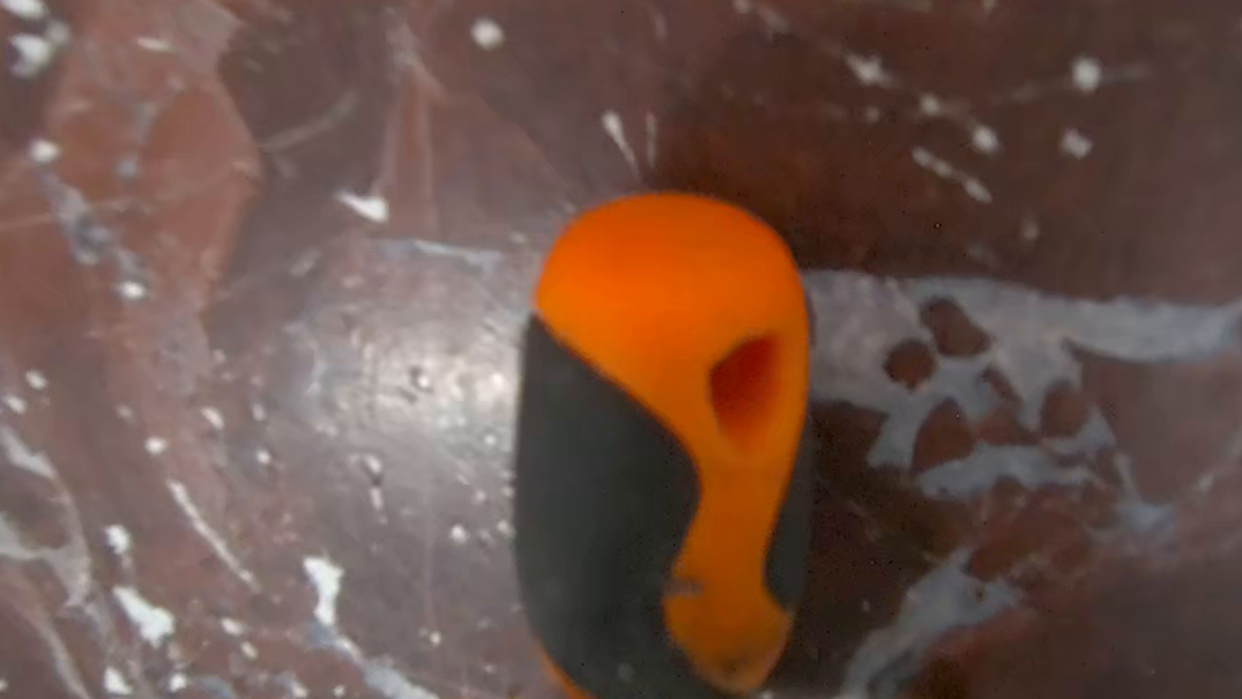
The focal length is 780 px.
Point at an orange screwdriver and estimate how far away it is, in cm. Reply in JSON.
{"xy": [662, 451], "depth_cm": 5.4}
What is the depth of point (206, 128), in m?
0.076
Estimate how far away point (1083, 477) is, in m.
0.079
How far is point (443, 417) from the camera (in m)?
0.086
